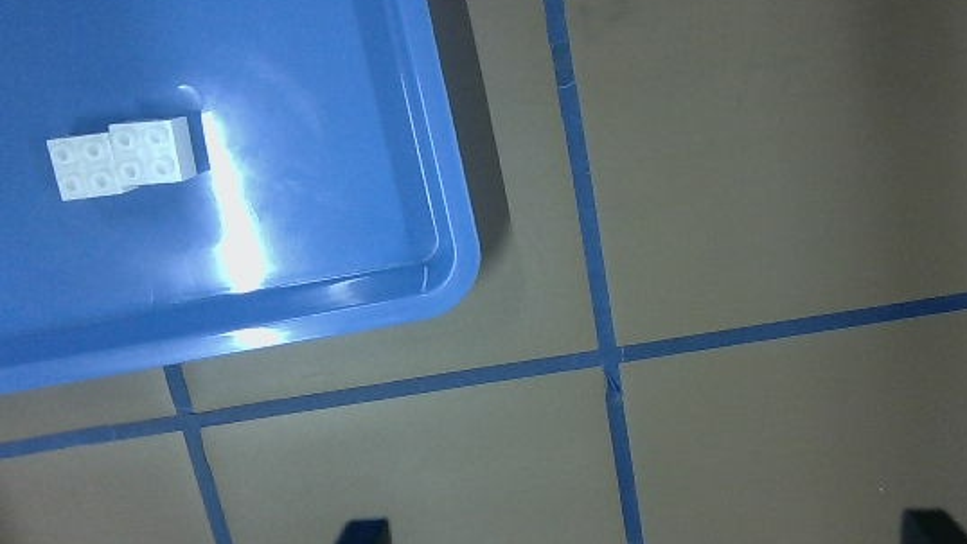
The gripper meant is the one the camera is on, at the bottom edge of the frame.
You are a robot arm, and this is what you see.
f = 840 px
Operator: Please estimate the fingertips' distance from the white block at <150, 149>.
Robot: 14.2 in
